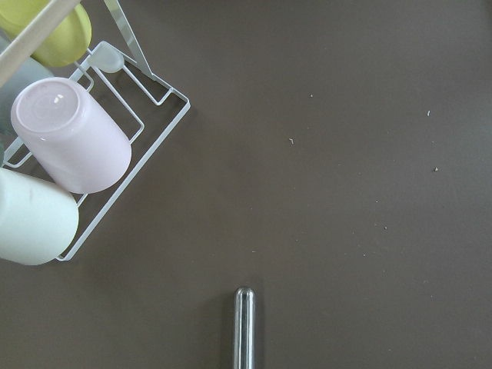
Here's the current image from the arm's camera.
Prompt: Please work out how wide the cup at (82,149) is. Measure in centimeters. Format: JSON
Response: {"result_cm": 6.4}

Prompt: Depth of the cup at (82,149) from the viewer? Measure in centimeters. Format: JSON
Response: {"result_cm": 27.4}

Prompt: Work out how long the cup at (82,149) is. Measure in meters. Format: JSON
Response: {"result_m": 0.099}

